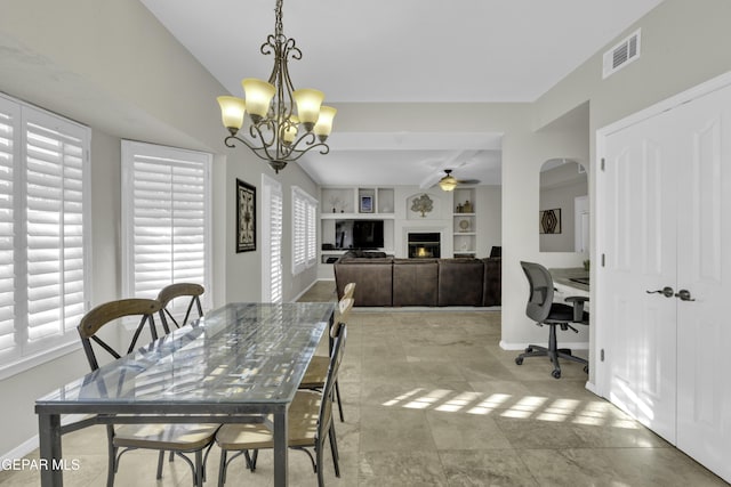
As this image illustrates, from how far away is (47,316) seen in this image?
220cm

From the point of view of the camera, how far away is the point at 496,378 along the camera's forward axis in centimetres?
320

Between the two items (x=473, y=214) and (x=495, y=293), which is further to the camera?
(x=473, y=214)

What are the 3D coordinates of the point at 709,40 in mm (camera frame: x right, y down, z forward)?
(1870, -1104, 1940)

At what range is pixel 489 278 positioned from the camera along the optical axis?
5.96m

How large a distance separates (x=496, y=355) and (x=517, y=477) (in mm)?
2015

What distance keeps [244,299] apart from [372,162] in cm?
396

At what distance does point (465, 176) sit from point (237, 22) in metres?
6.62

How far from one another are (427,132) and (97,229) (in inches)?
124

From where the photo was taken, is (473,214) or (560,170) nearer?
(560,170)

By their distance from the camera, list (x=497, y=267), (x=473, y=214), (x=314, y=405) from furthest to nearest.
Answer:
1. (x=473, y=214)
2. (x=497, y=267)
3. (x=314, y=405)

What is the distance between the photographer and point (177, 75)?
2.69 metres

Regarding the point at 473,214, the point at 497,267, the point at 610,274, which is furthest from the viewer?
the point at 473,214

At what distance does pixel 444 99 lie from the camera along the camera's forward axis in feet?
12.6

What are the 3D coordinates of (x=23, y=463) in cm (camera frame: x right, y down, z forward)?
(-194, 125, 203)

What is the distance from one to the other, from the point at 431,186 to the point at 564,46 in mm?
6598

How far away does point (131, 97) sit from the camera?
7.16ft

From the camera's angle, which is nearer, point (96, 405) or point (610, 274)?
point (96, 405)

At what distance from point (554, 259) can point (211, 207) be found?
144 inches

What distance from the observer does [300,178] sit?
737 cm

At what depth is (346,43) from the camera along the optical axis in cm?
273

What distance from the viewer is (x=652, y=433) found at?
2303 millimetres

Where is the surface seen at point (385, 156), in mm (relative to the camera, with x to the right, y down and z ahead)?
(365, -1584, 6520)
